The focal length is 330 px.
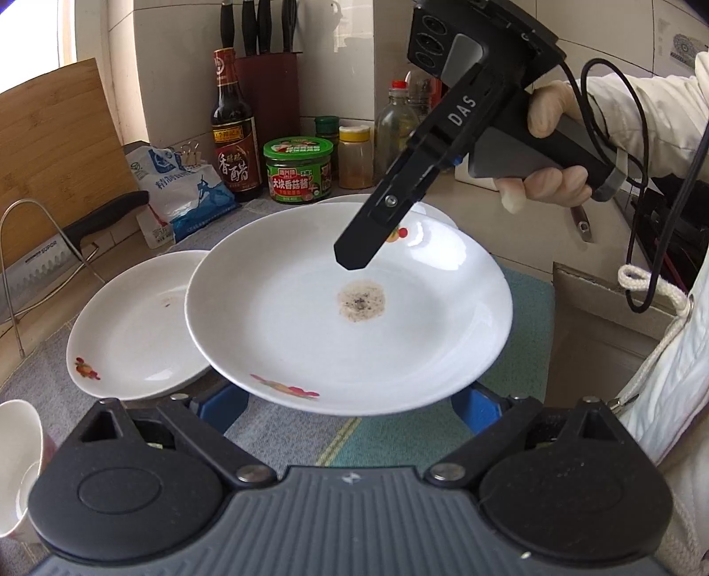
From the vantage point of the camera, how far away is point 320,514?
49 mm

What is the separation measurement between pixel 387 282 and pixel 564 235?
345 millimetres

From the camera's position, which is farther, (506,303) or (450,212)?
(450,212)

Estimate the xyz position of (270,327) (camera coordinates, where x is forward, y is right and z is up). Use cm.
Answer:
(17.2, -4.2, -1.6)

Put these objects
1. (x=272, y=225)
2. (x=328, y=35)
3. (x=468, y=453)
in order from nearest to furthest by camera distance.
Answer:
(x=468, y=453) → (x=272, y=225) → (x=328, y=35)

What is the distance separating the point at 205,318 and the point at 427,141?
0.415ft

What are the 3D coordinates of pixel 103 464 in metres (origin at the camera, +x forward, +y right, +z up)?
(0.050, -0.054, -0.037)

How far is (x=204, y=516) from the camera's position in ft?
0.147

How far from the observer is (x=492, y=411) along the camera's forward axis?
0.100 metres

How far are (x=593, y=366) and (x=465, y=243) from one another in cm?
43.6

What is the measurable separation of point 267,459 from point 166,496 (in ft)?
0.473

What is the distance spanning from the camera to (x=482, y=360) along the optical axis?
0.126 metres

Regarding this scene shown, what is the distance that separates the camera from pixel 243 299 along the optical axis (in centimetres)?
17.9

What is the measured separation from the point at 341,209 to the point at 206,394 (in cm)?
16.3

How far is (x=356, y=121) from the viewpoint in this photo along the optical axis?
48.1cm

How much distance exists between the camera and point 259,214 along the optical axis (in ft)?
1.418

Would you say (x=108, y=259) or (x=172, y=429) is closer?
(x=172, y=429)

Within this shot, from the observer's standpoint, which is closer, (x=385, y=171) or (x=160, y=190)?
(x=160, y=190)

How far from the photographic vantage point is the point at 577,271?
13.00 inches

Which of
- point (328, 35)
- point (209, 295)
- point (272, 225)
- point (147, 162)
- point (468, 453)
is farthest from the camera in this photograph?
point (328, 35)

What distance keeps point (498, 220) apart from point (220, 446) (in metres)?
0.441

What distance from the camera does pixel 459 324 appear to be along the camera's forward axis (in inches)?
6.56

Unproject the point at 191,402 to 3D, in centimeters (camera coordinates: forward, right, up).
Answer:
(9.6, -5.2, -3.5)
